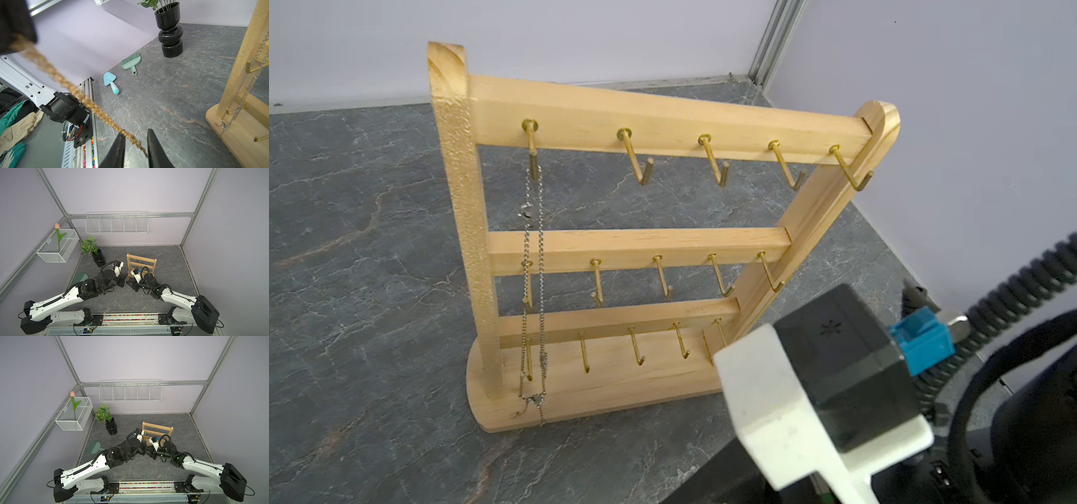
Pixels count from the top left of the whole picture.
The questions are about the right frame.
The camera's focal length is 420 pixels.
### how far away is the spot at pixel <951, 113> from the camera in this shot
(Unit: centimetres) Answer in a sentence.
In camera coordinates, the spot at pixel <951, 113> has a depth of 59.9 cm.

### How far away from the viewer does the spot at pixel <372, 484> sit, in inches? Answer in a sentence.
Relative to the camera, the spot at pixel <372, 484> sits at a depth of 12.0 in.

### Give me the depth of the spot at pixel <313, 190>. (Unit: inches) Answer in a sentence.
Relative to the camera, the spot at pixel <313, 190> sits at a depth of 17.3 in.

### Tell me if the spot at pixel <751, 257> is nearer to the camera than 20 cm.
no

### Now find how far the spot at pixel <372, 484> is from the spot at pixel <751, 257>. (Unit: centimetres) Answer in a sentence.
The distance of the spot at pixel <751, 257> from the spot at pixel <372, 484> is about 32.1 cm.

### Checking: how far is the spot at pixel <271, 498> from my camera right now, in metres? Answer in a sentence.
Looking through the camera, the spot at pixel <271, 498> is about 0.286 m away.

